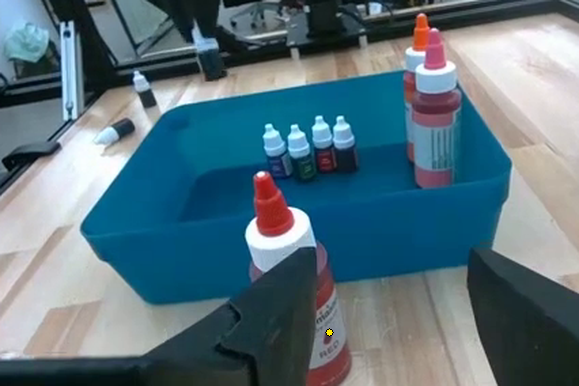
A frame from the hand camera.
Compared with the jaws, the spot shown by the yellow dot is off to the left.
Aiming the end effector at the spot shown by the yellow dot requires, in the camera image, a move down.
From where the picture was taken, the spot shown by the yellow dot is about 20.6cm away.
